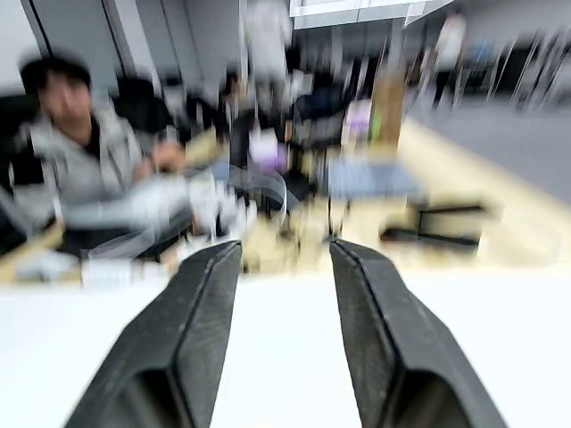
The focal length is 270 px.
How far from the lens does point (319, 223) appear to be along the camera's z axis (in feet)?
1.927

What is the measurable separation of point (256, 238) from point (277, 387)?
1.017ft

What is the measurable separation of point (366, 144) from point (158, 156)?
2.848 ft

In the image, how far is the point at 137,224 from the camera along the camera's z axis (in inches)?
21.43

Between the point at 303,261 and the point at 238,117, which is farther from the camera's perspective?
the point at 238,117

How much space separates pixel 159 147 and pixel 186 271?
1.244m

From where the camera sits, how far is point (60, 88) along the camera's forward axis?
0.835 metres

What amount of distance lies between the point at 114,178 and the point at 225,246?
43.61 inches

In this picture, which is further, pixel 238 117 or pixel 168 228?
pixel 238 117

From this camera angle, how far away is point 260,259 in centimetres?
49.8

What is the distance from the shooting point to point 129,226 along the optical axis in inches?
21.71

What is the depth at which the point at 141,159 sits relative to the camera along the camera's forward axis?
110.0 cm

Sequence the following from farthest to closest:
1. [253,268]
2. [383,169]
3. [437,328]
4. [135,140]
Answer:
[135,140], [383,169], [253,268], [437,328]

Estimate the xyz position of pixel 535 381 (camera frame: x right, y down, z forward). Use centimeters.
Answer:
(25.6, 15.5, 27.1)

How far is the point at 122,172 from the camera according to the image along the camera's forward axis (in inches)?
40.26

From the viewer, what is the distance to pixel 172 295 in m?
0.064

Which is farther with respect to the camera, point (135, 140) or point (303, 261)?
point (135, 140)

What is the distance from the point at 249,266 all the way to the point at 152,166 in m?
0.841

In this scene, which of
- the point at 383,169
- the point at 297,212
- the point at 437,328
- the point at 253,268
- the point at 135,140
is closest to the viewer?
the point at 437,328

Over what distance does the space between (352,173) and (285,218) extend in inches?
12.19

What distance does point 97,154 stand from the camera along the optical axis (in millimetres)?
957

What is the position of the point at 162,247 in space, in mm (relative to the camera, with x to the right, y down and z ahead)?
(-241, 35, 533)

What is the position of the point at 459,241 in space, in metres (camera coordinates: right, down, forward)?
(0.296, 0.020, 0.462)
